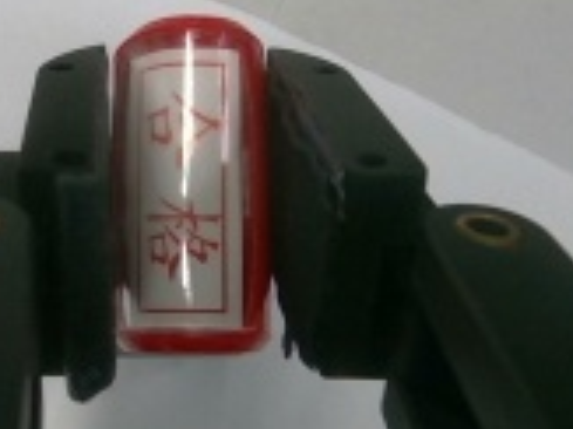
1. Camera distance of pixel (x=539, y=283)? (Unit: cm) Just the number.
7.7
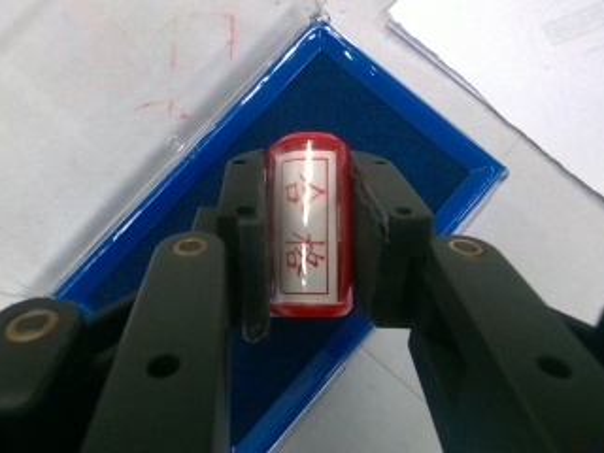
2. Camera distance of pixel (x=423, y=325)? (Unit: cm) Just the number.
8.5
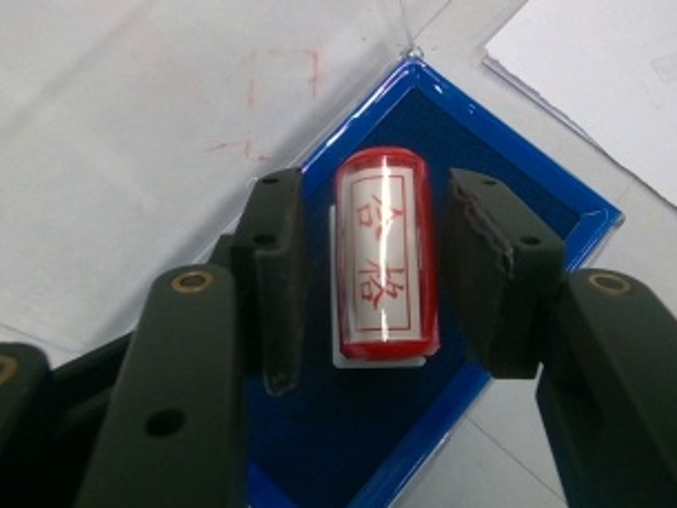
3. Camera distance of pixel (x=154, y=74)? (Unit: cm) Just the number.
17.5
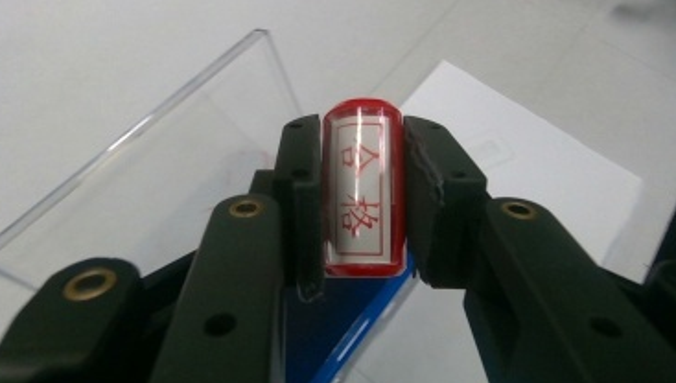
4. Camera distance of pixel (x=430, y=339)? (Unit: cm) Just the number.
21.3
